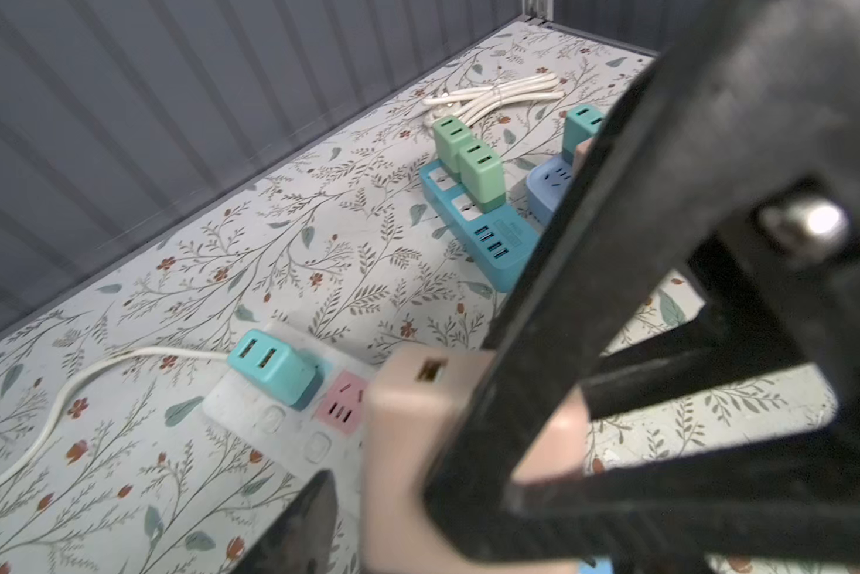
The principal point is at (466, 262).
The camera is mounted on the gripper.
Input: Give the teal plug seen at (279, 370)'s location relative to the fingertip point as (x, y, z) in centimetres; axes follow the camera with x right, y down, z forward.
Output: (-11.4, 0.8, 14.5)
Input: In centimetres, how far is the blue power strip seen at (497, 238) from the fingertips along x, y and z, given camera axes x right, y down, z forward? Positive values mean it lies in that axis's positive direction from the fingertips.
Output: (2.5, -7.3, 24.4)
